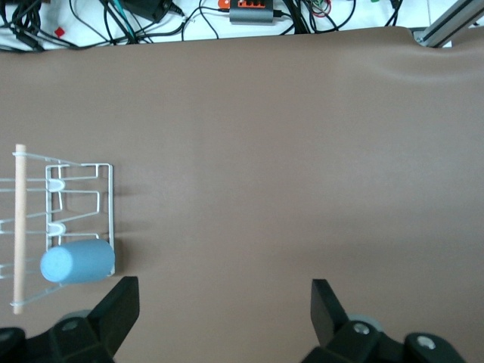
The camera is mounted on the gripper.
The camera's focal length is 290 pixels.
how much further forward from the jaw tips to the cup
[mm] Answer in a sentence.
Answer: Along the tool axis, the cup sits beyond the tool tip by 279 millimetres.
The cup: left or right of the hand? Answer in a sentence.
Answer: Relative to the end effector, the cup falls on the left.
